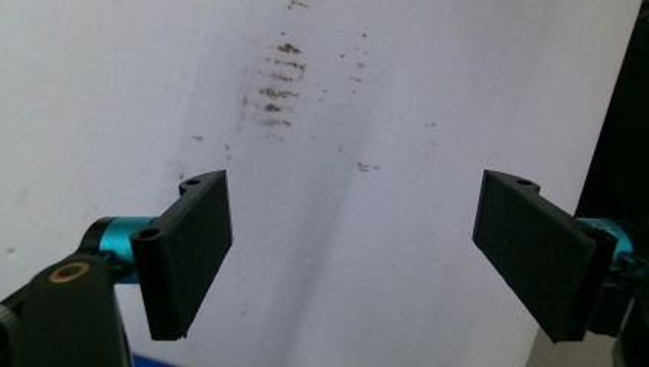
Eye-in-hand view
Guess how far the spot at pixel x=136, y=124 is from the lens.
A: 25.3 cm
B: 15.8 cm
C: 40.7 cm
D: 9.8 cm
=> A
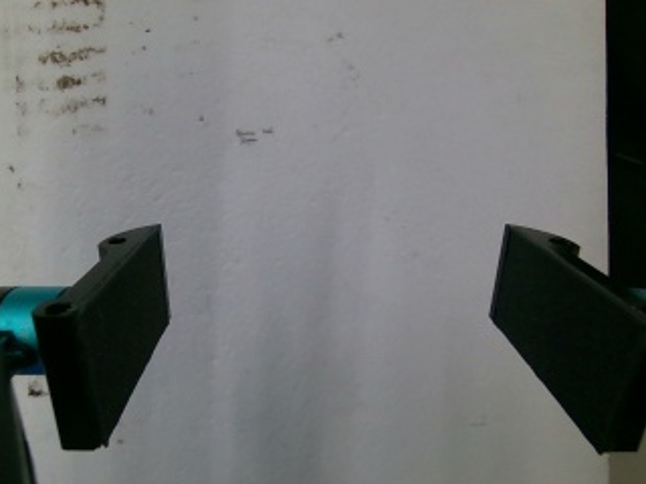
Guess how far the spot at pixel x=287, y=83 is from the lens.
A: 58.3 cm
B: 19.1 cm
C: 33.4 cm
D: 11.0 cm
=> B
